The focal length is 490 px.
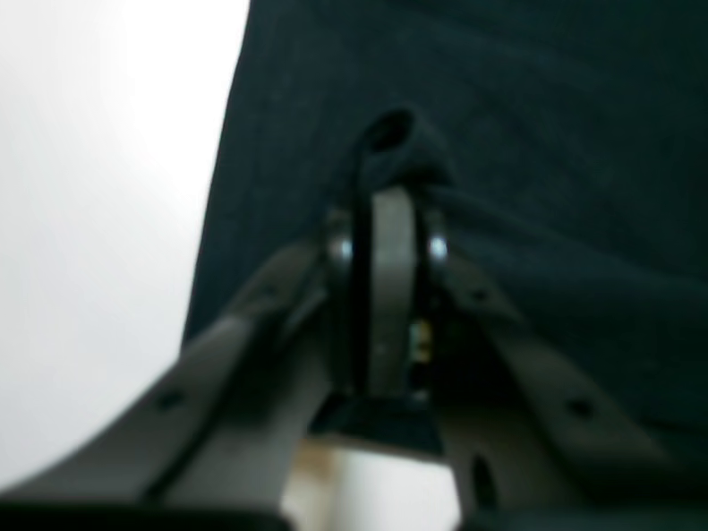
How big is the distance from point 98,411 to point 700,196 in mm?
231

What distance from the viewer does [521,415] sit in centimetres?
6.4

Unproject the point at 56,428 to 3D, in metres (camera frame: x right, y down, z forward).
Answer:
(-0.079, 0.044, 0.134)

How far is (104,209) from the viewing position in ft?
0.463

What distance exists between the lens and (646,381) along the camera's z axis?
0.584ft

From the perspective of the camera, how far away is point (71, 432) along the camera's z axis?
0.135 meters

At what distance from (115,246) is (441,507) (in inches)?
5.10

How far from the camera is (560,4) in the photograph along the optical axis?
0.190 metres

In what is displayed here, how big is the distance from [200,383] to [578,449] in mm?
48

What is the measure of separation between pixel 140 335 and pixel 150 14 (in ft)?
0.313

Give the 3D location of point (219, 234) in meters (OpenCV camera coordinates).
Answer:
(-0.040, -0.010, 0.149)

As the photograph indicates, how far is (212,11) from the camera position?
0.497ft

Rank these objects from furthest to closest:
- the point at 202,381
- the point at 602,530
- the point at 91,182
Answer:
the point at 91,182 > the point at 202,381 > the point at 602,530

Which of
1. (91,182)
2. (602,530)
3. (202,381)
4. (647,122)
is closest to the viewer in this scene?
(602,530)

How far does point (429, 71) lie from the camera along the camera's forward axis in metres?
0.176

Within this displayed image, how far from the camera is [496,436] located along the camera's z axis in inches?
2.87

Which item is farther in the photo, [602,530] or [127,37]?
[127,37]

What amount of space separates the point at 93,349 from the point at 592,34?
21.5cm

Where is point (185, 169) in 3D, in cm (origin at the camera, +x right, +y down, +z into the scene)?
(-5.0, -2.9, 14.8)

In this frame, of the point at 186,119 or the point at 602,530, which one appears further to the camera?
the point at 186,119

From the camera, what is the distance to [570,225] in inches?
7.15

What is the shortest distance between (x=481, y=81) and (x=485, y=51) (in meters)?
0.013

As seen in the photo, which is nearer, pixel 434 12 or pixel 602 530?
pixel 602 530
